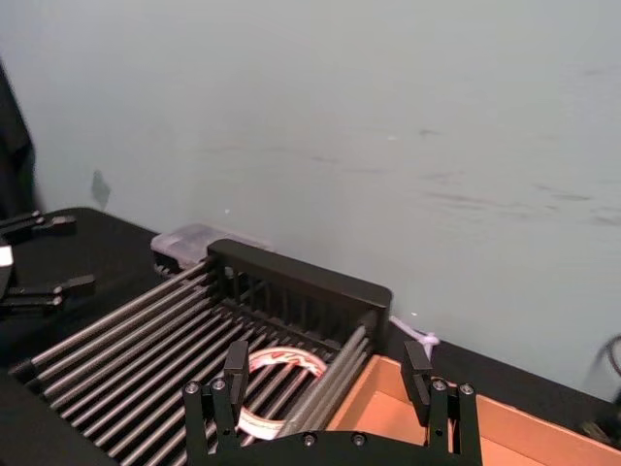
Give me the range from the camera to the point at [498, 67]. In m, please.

0.312 m

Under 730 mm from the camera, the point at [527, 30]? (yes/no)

yes

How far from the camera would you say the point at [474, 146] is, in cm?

34.2 cm

